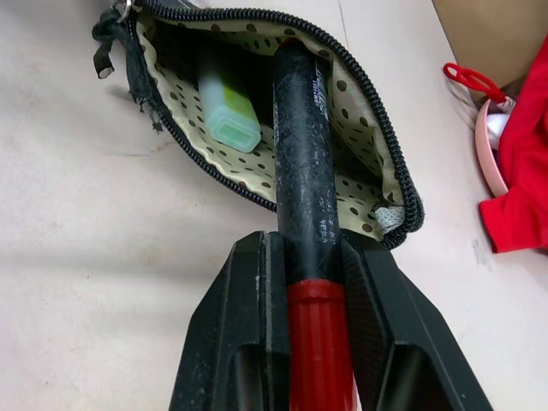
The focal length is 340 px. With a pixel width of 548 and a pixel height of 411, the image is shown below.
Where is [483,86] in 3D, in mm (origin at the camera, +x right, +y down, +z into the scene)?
(287, -159, 452)

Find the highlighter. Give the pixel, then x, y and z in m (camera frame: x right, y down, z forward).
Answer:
[229, 112], at (-0.016, -0.036, 0.133)

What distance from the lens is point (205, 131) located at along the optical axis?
0.461 ft

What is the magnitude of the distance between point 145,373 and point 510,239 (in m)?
0.42

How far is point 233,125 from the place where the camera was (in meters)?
0.14

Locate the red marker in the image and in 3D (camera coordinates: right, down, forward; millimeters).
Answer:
[307,232], at (10, 7, 91)

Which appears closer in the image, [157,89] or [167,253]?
[157,89]

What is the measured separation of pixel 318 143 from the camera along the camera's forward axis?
102 millimetres

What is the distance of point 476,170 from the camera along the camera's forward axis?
1.449 feet

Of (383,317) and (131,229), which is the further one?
(131,229)

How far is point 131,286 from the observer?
0.611 ft

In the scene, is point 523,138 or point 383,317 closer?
point 383,317

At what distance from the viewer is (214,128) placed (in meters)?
0.14

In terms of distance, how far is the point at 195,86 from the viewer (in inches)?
5.93

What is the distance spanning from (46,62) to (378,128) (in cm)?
20.0

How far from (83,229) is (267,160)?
0.366ft

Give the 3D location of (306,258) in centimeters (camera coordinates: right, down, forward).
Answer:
(0.9, 1.4, 8.8)

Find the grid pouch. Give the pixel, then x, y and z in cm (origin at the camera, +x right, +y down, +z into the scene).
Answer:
(360, 120), at (2.9, -2.7, 10.9)

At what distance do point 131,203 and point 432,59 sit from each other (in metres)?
0.46

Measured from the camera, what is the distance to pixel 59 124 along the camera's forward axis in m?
0.19
